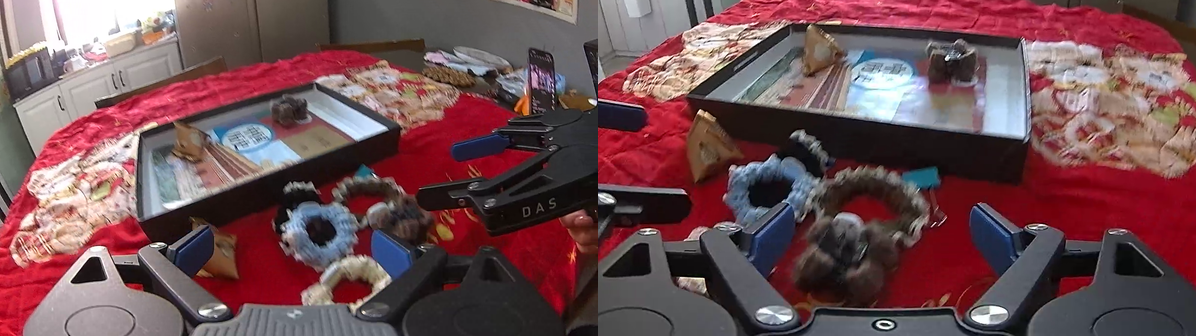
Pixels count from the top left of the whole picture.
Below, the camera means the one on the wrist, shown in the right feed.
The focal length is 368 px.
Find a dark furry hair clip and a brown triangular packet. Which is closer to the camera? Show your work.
Dark furry hair clip: pixel (952, 60), depth ≈ 38.5 cm
Brown triangular packet: pixel (820, 51), depth ≈ 43.2 cm
Comparison: 38.5 < 43.2
Closer to the camera: dark furry hair clip
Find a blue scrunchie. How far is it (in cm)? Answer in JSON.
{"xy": [762, 187], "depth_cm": 24.9}
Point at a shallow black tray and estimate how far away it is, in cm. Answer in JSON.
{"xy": [866, 144], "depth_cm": 28.8}
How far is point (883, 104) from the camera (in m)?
0.365
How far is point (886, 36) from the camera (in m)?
0.469
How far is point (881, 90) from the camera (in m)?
0.390
